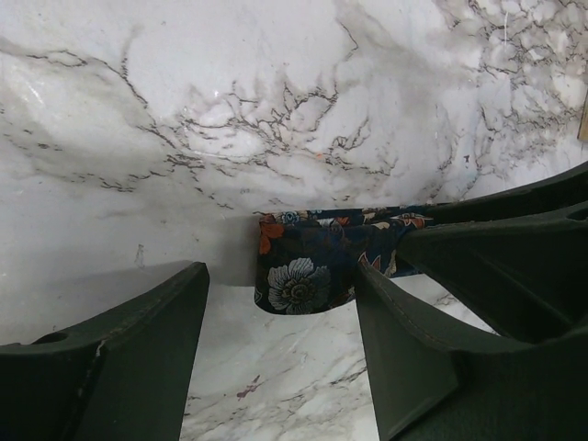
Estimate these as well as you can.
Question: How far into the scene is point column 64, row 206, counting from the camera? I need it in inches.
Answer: 4.8 inches

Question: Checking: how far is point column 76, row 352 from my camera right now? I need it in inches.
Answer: 2.4 inches

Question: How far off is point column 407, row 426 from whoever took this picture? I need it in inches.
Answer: 3.2 inches

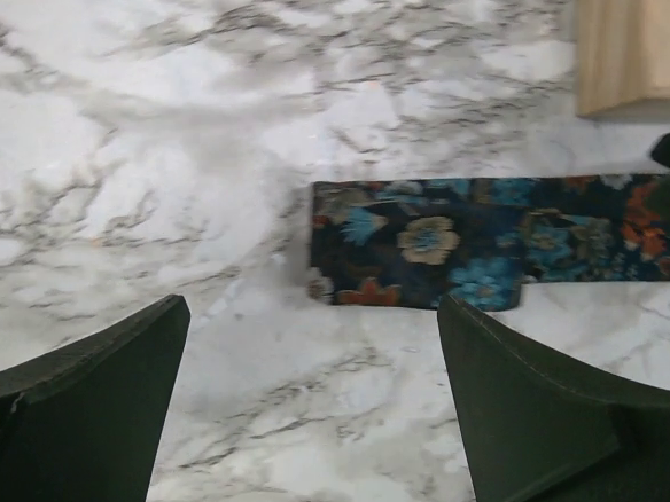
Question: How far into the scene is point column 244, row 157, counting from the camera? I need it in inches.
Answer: 9.6 inches

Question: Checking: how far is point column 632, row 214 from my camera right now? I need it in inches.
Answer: 11.9 inches

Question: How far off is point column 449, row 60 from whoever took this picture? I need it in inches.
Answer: 10.7 inches

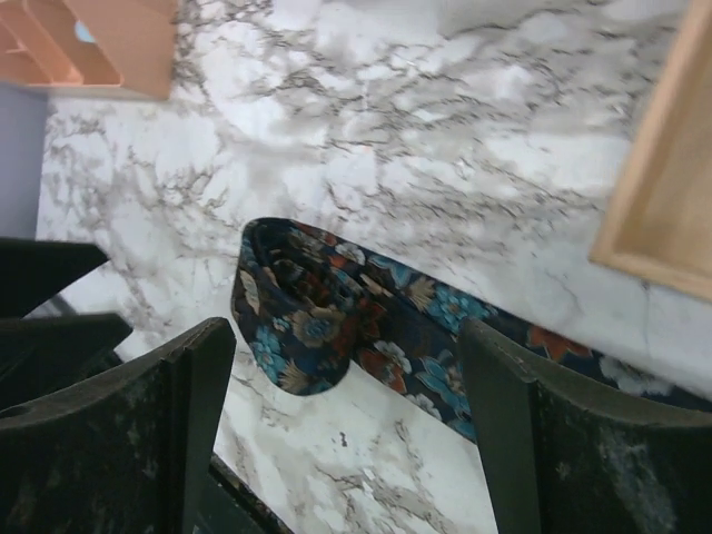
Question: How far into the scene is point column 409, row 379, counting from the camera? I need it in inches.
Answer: 9.5 inches

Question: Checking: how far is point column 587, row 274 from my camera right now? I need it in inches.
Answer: 7.6 inches

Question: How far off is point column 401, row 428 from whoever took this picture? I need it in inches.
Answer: 10.1 inches

